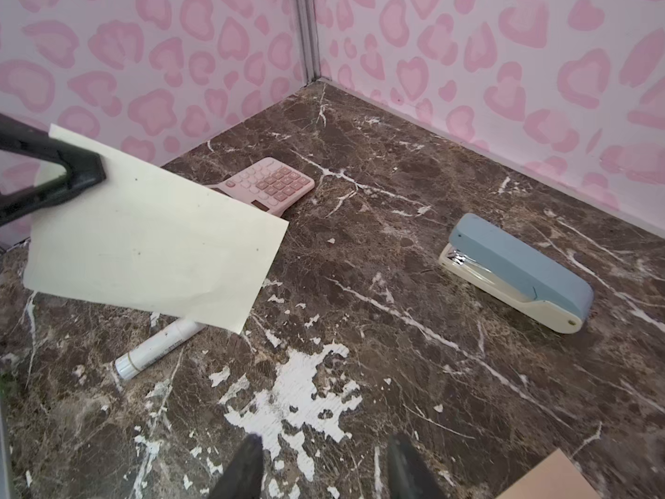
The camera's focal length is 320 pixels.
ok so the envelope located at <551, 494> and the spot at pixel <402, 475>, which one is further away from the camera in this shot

envelope located at <551, 494>

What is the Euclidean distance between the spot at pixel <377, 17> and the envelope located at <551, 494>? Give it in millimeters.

676

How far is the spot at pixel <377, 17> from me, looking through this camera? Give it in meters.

0.580

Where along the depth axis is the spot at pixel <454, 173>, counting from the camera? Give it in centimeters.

50.4

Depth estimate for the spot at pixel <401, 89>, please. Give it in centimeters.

62.3

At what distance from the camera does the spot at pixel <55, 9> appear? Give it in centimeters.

45.5

